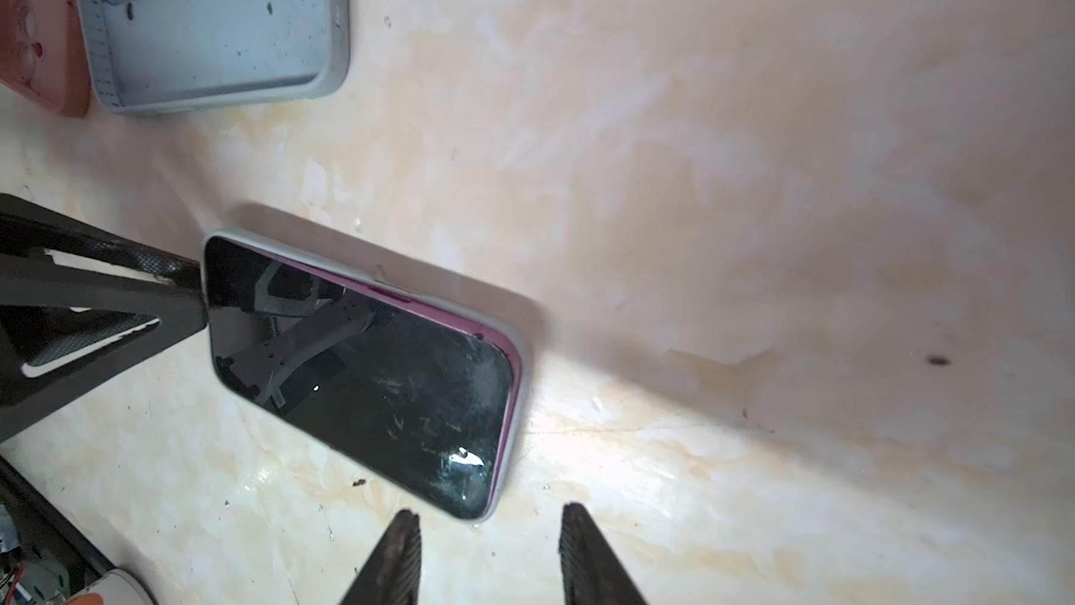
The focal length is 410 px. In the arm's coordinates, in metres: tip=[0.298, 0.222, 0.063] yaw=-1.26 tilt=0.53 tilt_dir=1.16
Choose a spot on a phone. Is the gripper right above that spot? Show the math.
Phone: pixel (390, 371)
Spot straight below the gripper: (543, 433)
Offset right in the image: about -0.053 m
Offset up in the image: about 0.018 m
Image right, in the arm's axes = (cos(yaw), sin(yaw)) = (cos(-1.26), sin(-1.26)) = (0.306, -0.952)
Image up, in the arm's axes = (-sin(yaw), cos(yaw)) = (0.952, 0.306)
Move = offset right * image right + offset up * image up = -0.053 * (0.306, -0.952) + 0.018 * (0.952, 0.306) = (0.001, 0.056) m
Goal = tip + move = (0.298, 0.222) + (0.001, 0.056) = (0.299, 0.278) m
Length of the move = sqrt(0.001^2 + 0.056^2) = 0.056 m
Lined up (within 0.02 m)? 0.056 >= 0.02, so no
